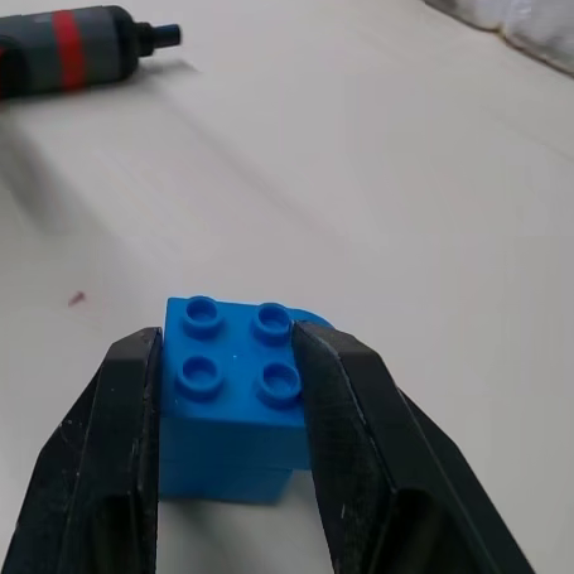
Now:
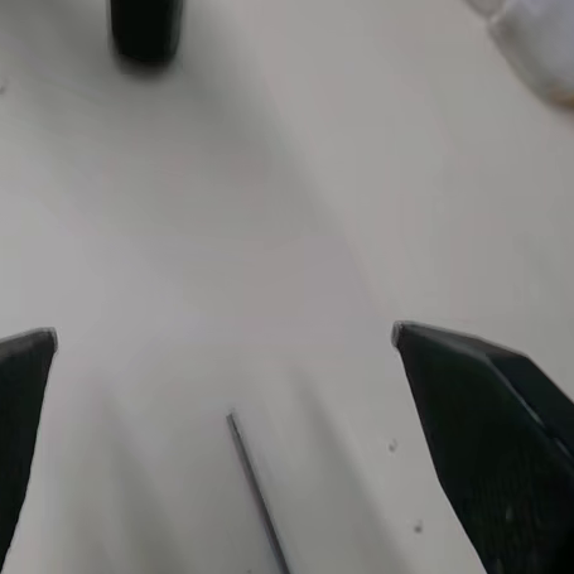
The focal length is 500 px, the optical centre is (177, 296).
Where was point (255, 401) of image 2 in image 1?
out of view
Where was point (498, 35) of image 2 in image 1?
out of view
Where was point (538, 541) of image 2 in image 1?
on the gripper
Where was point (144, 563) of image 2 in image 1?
out of view
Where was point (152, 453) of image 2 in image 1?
out of view
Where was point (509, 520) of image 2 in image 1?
on the gripper
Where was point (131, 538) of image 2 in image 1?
out of view
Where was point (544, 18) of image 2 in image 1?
out of view
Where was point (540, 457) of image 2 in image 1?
on the gripper
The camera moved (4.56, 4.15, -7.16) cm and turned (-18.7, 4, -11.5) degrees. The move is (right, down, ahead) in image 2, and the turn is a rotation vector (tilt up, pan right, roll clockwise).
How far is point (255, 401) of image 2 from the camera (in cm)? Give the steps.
In image 1: out of view, so can't triangulate
Depth by eye ≈ 19.3 cm
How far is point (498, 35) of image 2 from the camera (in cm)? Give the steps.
In image 1: out of view, so can't triangulate
Depth by eye ≈ 30.2 cm
